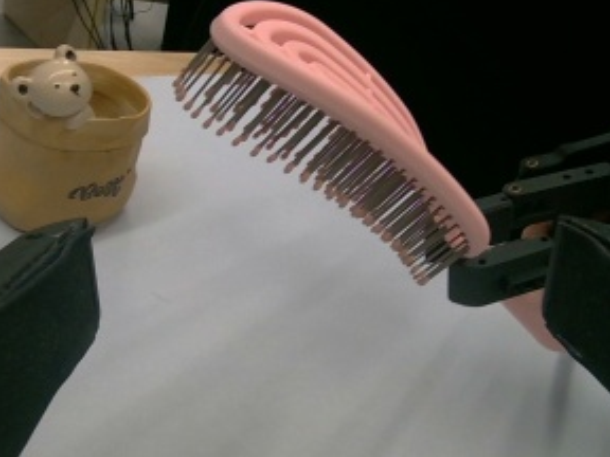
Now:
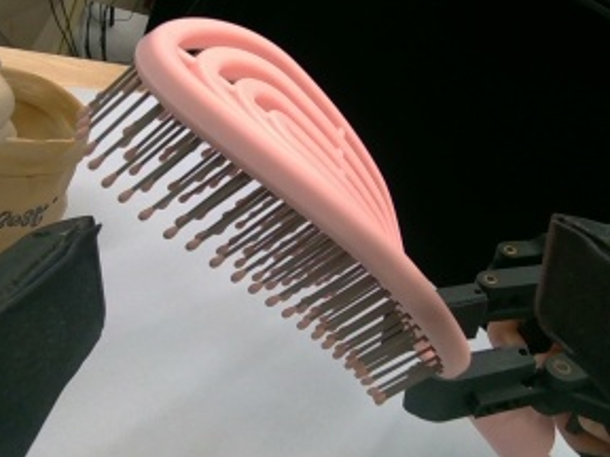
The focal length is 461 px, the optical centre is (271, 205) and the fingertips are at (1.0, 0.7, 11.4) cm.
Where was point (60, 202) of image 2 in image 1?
[132, 172]
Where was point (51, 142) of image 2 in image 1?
[123, 119]
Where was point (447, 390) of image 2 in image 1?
[483, 277]
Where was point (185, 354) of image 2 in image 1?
[257, 289]
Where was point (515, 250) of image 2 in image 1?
[537, 163]
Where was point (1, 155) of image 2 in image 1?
[85, 134]
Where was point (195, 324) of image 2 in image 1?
[262, 265]
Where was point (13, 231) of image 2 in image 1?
[97, 201]
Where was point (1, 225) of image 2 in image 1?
[89, 195]
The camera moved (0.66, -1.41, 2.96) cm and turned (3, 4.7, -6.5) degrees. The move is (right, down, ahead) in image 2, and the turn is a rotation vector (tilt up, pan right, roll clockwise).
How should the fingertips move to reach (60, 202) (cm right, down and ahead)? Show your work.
Match in image 1: (132, 172)
Lens distortion: small
Corrected for the turn = (132, 172) rotated by (-3, -4.7, 6.5) degrees = (94, 177)
Shift in x = 94 − 60 = 34 px
Pixels from centre = 94 − 271 = -177 px
Depth = (focal length × move right − pixels from centre × move ahead) ÷ shift = (461 × 0.66 − (-177) × 2.96) ÷ 34 = (304.26 − (-523.92)) ÷ 34 = 828.18 ÷ 34 = 24.4 cm
Right of the camera = (x − centre x) × depth ÷ focal length = (60 − 271) × 24.4 ÷ 461 = -11.2 cm
Down from the camera = (y − centre y) × depth ÷ focal length = (202 − 205) × 24.4 ÷ 461 = -0.2 cm
From the fingertips = (right, down, depth) − fingertips = (-11.2, -0.2, 24.4) − (1.0, 0.7, 11.4) = (-12.2, -0.9, 13.0) cm
Would closing now pinch that exact spot? no
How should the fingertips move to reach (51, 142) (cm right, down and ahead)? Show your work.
Match in image 1: (123, 119)
Lens distortion: small
Corrected for the turn = (123, 119) rotated by (-3, -4.7, 6.5) degrees = (91, 123)
Shift in x = 91 − 51 = 40 px
Pixels from centre = 91 − 271 = -180 px
Depth = (focal length × move right − pixels from centre × move ahead) ÷ shift = (461 × 0.66 − (-180) × 2.96) ÷ 40 = (304.26 − (-532.8)) ÷ 40 = 837.06 ÷ 40 = 20.9 cm
Right of the camera = (x − centre x) × depth ÷ focal length = (51 − 271) × 20.9 ÷ 461 = -10.0 cm
Down from the camera = (y − centre y) × depth ÷ focal length = (142 − 205) × 20.9 ÷ 461 = -2.9 cm
From the fingertips = (right, down, depth) − fingertips = (-10.0, -2.9, 20.9) − (1.0, 0.7, 11.4) = (-11.0, -3.6, 9.5) cm
Would closing now pinch that exact spot? no
